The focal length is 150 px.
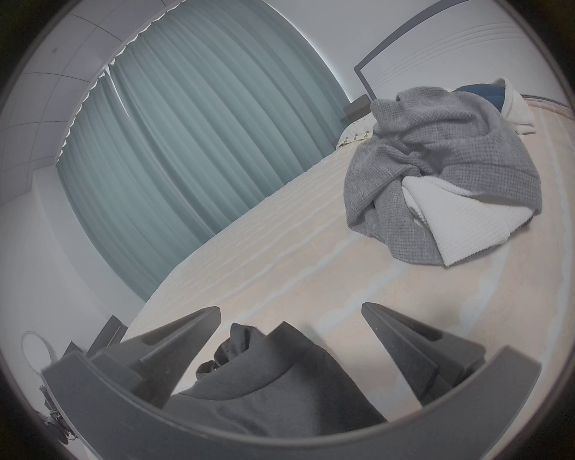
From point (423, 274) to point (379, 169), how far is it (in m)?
0.119

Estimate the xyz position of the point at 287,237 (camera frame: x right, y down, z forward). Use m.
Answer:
(0.001, 0.015, 0.321)

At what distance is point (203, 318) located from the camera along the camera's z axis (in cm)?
7.0

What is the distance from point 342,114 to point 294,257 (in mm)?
1497

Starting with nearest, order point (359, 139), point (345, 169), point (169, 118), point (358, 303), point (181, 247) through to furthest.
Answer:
point (358, 303), point (345, 169), point (359, 139), point (169, 118), point (181, 247)

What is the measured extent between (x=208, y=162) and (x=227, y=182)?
0.770ft

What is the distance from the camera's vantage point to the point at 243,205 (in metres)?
1.304

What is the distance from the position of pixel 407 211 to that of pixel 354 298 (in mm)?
96

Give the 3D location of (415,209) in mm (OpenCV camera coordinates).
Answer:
(116, -19, 116)

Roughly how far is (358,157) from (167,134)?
153.4 centimetres

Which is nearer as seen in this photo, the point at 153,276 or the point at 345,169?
the point at 345,169

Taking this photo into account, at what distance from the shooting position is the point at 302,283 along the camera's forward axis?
18.6cm

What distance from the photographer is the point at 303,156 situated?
3.995 ft

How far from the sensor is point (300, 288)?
18.1 centimetres

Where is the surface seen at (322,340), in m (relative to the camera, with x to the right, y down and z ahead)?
(0.030, 0.093, 0.112)

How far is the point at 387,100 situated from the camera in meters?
0.135

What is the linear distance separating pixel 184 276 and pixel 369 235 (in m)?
0.783

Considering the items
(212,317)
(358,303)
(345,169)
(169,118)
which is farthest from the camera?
(169,118)

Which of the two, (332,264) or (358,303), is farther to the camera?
(332,264)

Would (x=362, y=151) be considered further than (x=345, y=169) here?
No

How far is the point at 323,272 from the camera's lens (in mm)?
180

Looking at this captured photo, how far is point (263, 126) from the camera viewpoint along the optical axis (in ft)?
3.583

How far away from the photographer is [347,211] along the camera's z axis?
200mm
